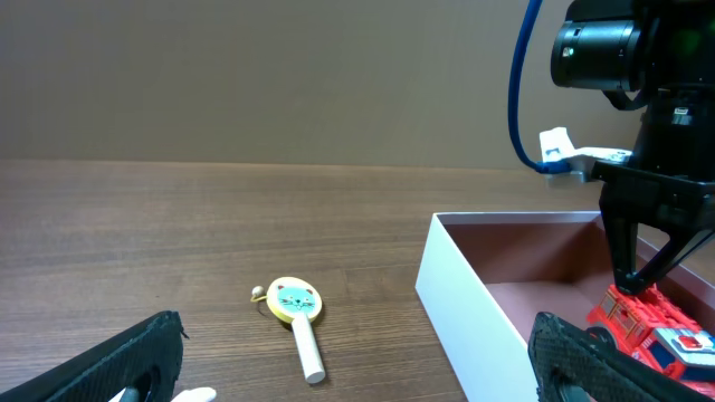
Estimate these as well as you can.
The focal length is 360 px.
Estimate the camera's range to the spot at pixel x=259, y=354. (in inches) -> 11 inches
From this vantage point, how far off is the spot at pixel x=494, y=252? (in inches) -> 14 inches
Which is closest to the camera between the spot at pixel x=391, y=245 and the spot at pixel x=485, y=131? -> the spot at pixel x=391, y=245
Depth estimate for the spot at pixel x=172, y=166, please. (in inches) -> 22 inches
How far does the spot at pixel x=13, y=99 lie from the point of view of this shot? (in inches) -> 19 inches
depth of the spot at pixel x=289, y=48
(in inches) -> 20 inches
